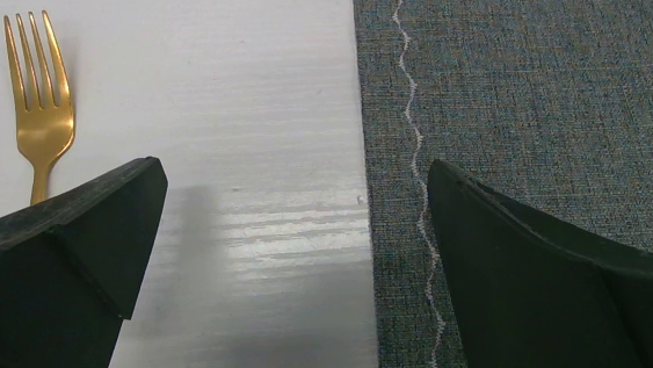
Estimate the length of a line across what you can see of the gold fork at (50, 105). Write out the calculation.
True span ≈ 2.5 cm
Endpoints: (15, 109), (72, 103)
Apparent span = √((72 - 15)² + (109 - 103)²) = 57 px
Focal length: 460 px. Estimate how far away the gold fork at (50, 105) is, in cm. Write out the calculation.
Distance = focal length · true span / apparent span = 460 · 2.5 / 57 = 20.2 cm
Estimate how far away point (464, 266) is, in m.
0.117
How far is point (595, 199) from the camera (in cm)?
17.8
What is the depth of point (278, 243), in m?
0.179
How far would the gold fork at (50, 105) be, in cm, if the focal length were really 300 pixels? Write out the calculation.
Distance = focal length · true span / apparent span = 300 · 2.5 / 57 = 13.2 cm
